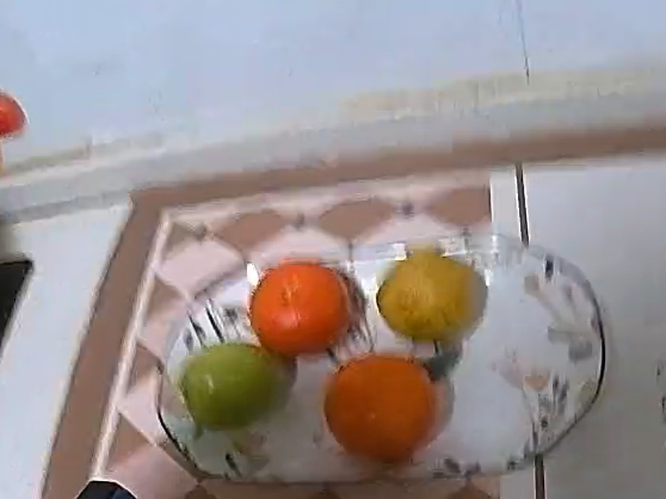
Would the gripper, opening to 9 centimetres, be too small for the green apple? True or false?
Answer:
False.
right or left: where does the green apple have to go to get to the yellow fruit at (430, 293)?
Answer:
Right.
Is the yellow fruit at (430, 293) down or up from the green apple as it appears in the image?
Answer:
Up.
